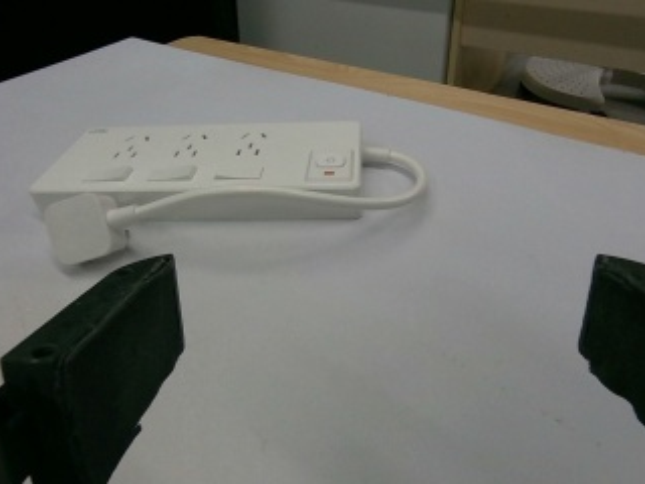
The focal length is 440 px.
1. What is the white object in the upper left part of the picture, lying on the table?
A power strip
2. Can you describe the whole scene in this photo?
A white power strip with its short cord and plug lies on a pale tabletop with a light wooden edge. Two dark gripper jaws reach in from the lower left and the right side. The background behind the table is dim, with a pale panel and some wooden furniture.
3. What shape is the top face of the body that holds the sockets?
It is a long rectangle, seen at an angle.
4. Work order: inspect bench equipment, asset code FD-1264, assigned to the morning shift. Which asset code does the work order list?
The work order lists asset code FD-1264.
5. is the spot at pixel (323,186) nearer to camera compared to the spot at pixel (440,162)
Yes.
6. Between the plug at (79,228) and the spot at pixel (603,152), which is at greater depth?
The spot at pixel (603,152).
